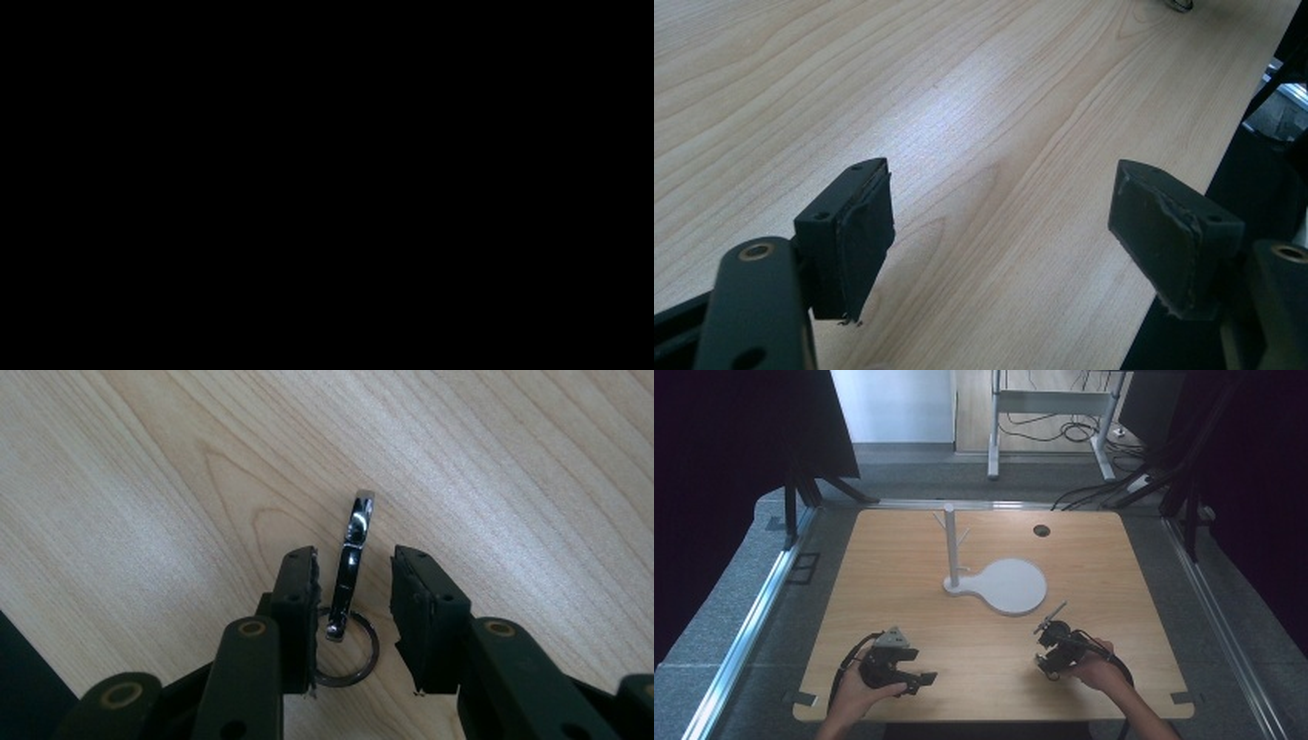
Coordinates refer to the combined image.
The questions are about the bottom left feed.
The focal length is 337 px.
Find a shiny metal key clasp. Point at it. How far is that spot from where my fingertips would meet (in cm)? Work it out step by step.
Where the fingertips would meet: at (352, 574), depth ≈ 11.2 cm
Shiny metal key clasp: at (352, 550), depth ≈ 9.6 cm
Forward = object depth - fingertip depth = 9.6 - 11.2 = -1.6 cm
Right of the fingertips ≈ -0.1 cm
Down from the fingertips ≈ -0.8 cm
Distance = sqrt(forward^2 + right^2 + down^2) = sqrt((-1.6)^2 + (-0.1)^2 + (-0.8)^2) = 1.8 cm
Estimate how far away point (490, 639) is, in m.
0.065
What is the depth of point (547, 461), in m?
0.110
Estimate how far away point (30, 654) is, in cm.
12.7
